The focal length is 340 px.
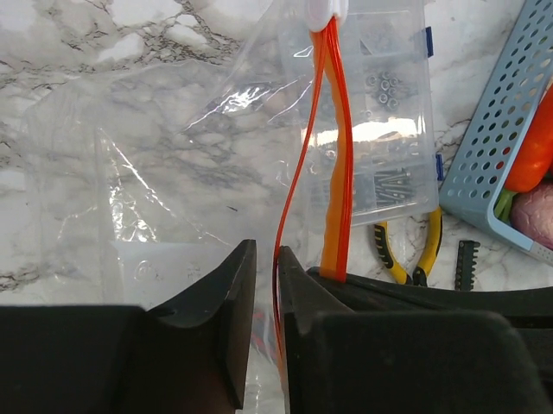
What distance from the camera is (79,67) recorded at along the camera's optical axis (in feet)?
0.926

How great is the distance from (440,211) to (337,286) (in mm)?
263

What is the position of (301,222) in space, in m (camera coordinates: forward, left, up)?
(0.344, -0.023, -0.012)

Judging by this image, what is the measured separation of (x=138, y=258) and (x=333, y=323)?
1.022 feet

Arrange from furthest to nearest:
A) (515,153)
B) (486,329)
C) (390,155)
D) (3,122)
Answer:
(390,155) > (515,153) > (3,122) > (486,329)

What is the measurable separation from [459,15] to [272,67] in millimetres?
218

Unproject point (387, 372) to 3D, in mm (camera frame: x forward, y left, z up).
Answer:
(29, -9, -14)

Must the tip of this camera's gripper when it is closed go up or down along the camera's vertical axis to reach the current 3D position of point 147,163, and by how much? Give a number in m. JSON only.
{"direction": "up", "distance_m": 0.062}

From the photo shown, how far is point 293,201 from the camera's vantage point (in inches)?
13.35

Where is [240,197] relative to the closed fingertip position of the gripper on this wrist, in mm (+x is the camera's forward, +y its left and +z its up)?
(178, 30, 31)

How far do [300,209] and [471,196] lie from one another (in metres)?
0.168

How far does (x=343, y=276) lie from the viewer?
15.3 cm

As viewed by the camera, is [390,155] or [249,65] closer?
[249,65]

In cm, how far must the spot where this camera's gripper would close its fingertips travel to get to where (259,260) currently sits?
19.2

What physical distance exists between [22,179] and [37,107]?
0.062 metres

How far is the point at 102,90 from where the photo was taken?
28.8cm

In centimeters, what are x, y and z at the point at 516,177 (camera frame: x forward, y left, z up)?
(32.2, -22.8, 3.3)

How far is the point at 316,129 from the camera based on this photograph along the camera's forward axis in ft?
1.090

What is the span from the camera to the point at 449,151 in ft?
1.236

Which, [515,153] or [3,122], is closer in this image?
[3,122]

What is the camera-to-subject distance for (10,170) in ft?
0.914

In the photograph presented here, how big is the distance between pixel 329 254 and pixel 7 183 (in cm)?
28.2

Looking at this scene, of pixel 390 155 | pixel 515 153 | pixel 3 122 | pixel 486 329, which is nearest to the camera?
pixel 486 329

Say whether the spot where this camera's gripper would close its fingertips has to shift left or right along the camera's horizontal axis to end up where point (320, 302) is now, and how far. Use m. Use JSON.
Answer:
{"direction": "right", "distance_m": 0.017}

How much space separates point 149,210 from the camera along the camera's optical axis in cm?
30.8

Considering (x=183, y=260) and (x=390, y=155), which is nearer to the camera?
(x=183, y=260)

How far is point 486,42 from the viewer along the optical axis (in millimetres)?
371
